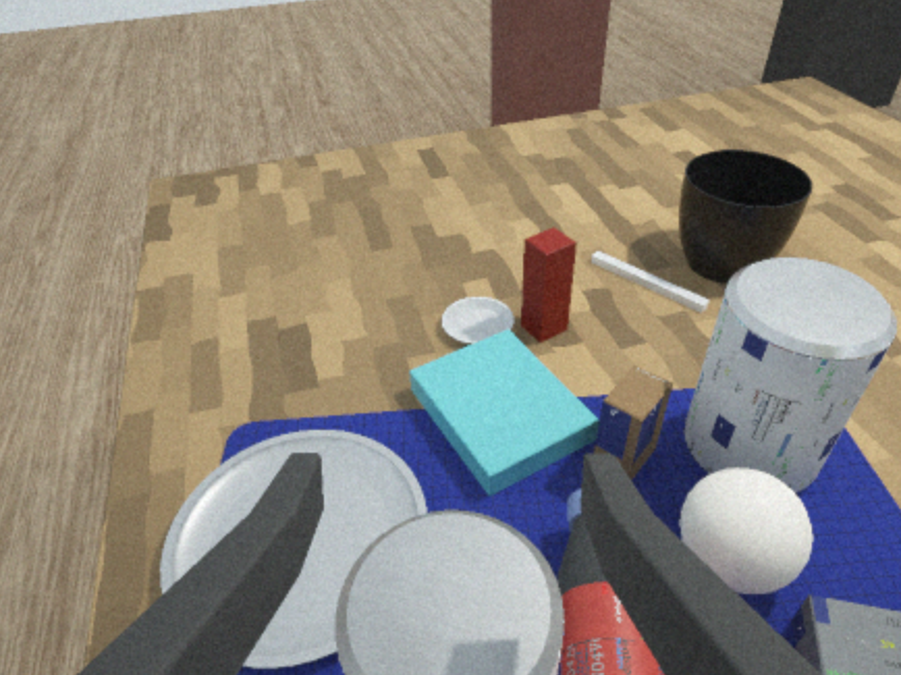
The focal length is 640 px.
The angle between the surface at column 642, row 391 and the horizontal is 0 deg.
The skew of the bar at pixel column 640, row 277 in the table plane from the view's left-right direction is 44 deg.
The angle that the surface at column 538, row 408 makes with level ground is 0 deg.
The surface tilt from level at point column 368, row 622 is 0 deg.
